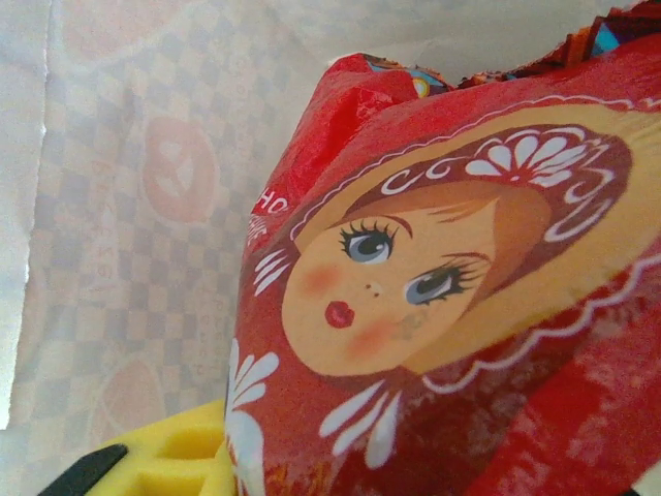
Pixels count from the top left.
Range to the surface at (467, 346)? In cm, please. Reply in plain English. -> The depth is 5.0 cm.
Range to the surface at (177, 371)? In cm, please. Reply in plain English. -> The depth is 19.4 cm.
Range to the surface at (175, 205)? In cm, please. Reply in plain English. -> The depth is 19.7 cm.
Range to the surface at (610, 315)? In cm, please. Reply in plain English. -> The depth is 4.5 cm.
